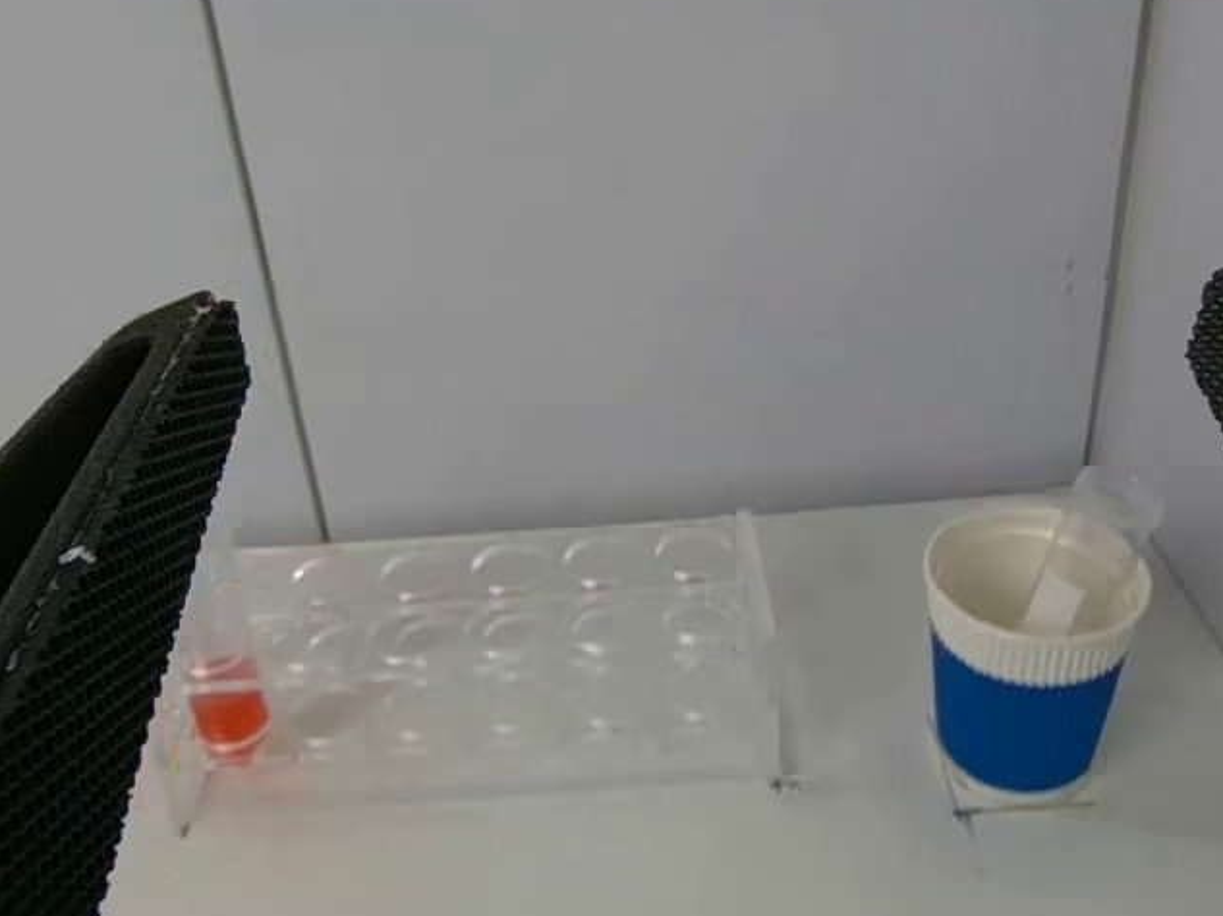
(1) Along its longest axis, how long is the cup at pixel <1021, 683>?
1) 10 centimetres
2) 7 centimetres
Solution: 1
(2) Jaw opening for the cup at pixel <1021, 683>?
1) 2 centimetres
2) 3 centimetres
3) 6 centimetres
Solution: 3
